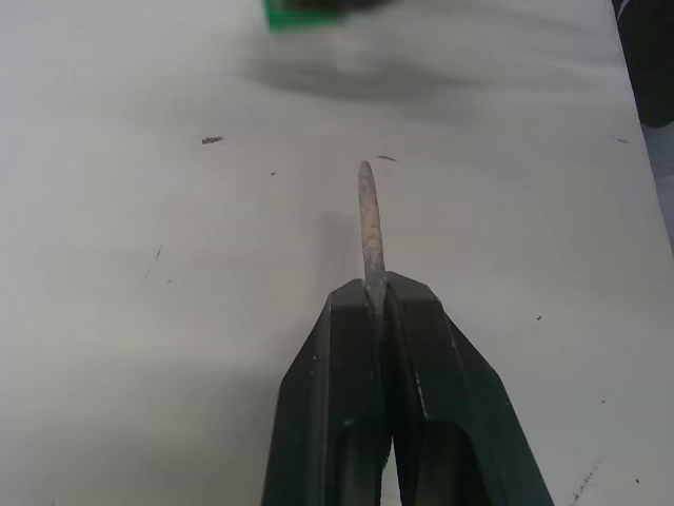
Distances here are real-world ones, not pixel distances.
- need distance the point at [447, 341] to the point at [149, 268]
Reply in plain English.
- ~9.4 cm
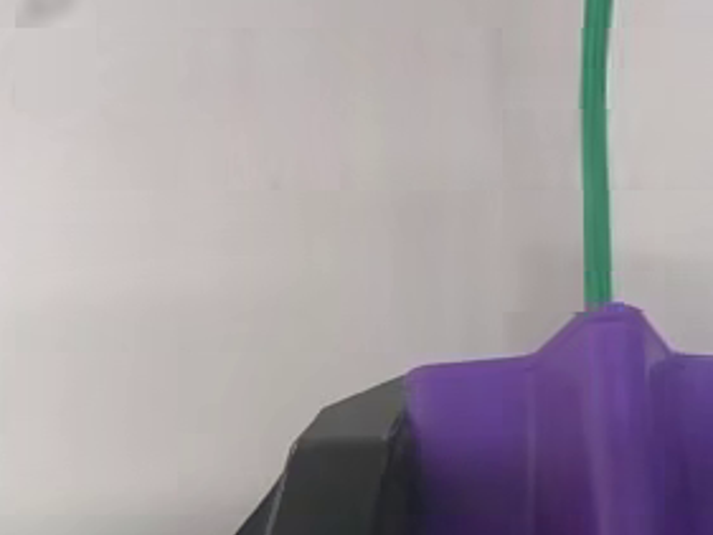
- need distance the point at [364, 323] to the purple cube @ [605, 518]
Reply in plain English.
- ~5.4 cm
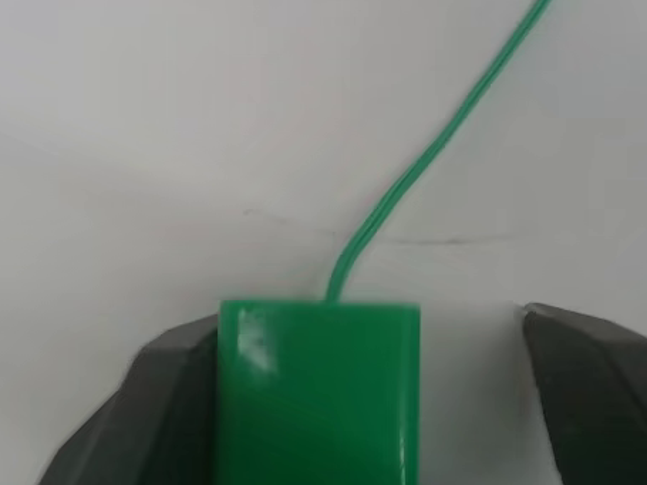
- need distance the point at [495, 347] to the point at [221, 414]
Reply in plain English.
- ~5.0 cm
